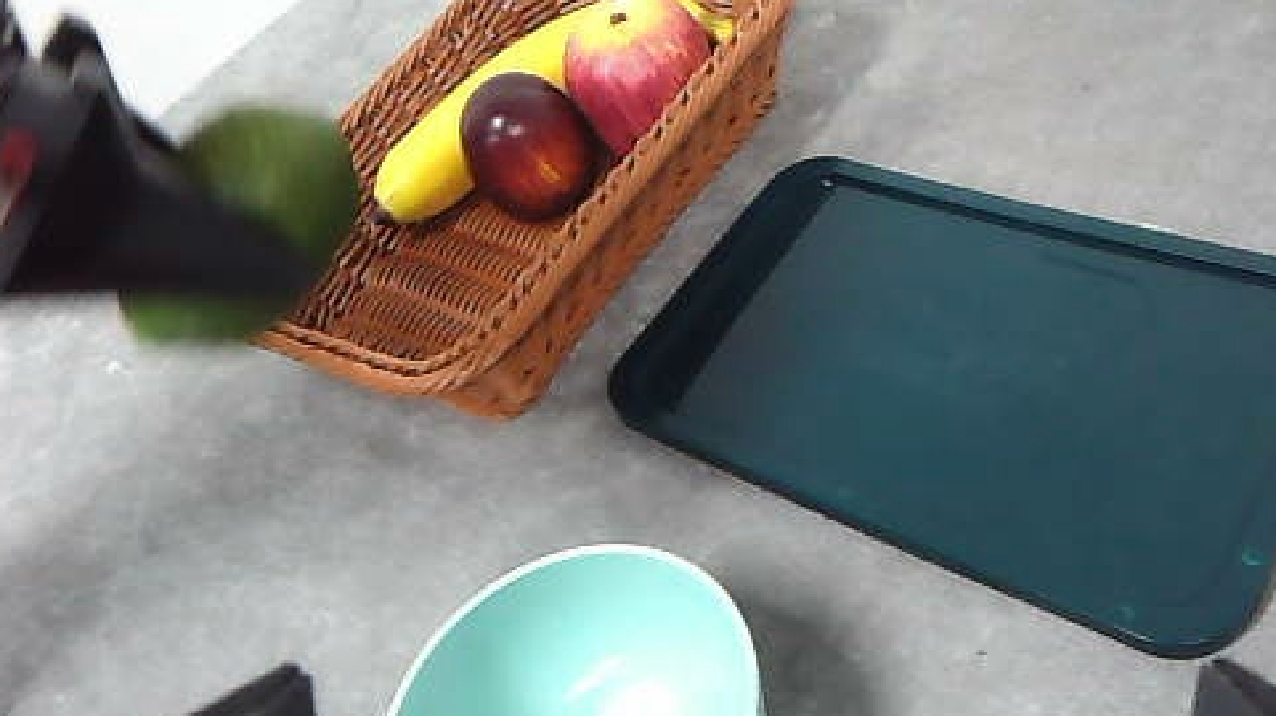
The actual distance between the banana at pixel (431, 165) and the red-orange fruit at pixel (635, 59) is close to 11.5 cm.
Of the dark flat tray and the banana, the shallower in depth is the dark flat tray.
A grasp on the red-orange fruit at pixel (635, 59) requires a jaw opening of about 6.5 cm.
From the lens, the dark maroon fruit at pixel (529, 144) is about 53.7 cm away.
Along the camera's viewing axis, the red-orange fruit at pixel (635, 59) is 53.2 cm out.
